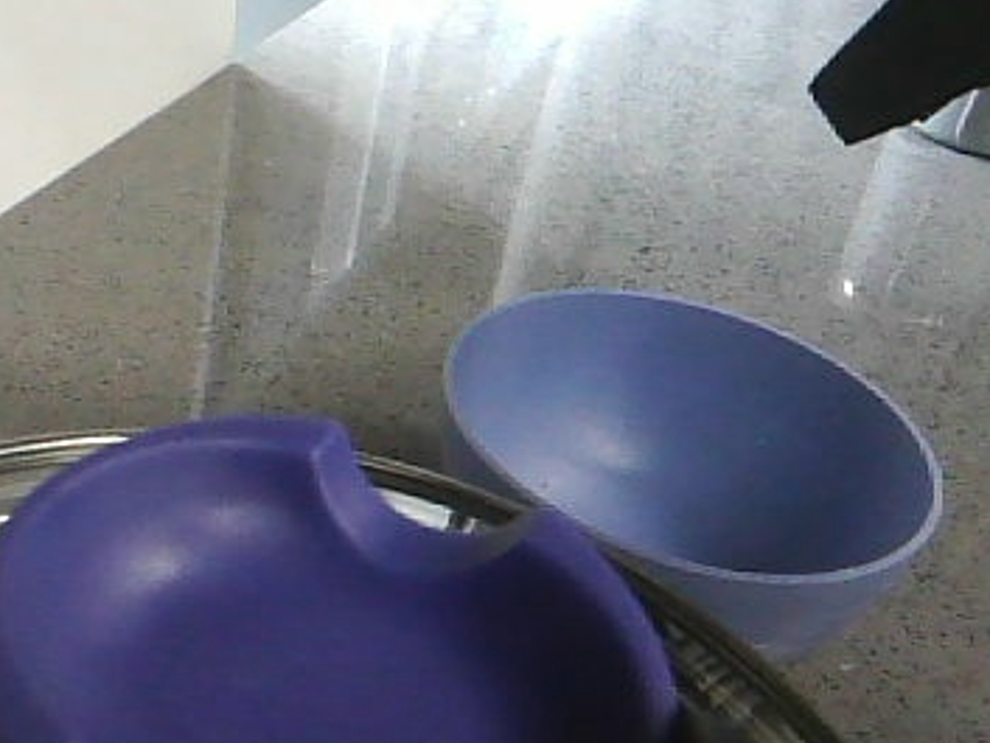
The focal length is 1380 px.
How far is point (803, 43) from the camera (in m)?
0.955
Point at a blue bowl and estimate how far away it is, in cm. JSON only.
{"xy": [691, 430], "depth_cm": 48.7}
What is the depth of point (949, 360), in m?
0.616
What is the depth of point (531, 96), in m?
0.792
